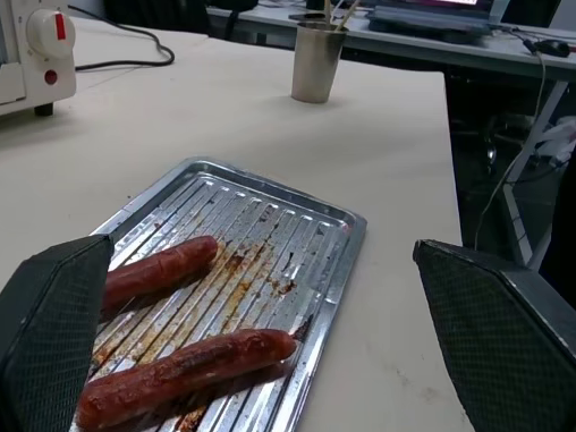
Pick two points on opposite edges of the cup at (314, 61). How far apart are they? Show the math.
True span ≈ 5.0 cm
Opposite edges: (295, 57), (335, 67)
Apparent span = √((335 − 295)² + (67 − 57)²) = 41 px
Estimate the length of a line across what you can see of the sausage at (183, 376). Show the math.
True span ≈ 1.7 cm
Opposite edges: (174, 351), (190, 392)
Apparent span = √((190 − 174)² + (392 − 351)²) = 44 px
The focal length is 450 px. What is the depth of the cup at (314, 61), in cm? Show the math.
Distance from the camera = focal length × true span / apparent span = 450 × 5.0 / 41 = 54.9 cm
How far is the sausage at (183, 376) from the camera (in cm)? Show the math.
Distance from the camera = focal length × true span / apparent span = 450 × 1.7 / 44 = 17.4 cm
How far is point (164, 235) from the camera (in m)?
0.272
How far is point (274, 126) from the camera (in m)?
0.456
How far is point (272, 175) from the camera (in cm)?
35.0
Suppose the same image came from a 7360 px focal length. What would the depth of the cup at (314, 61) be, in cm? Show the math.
Distance from the camera = focal length × true span / apparent span = 7360 × 5.0 / 41 = 897.6 cm
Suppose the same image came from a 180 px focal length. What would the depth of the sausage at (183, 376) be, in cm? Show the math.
Distance from the camera = focal length × true span / apparent span = 180 × 1.7 / 44 = 7.0 cm
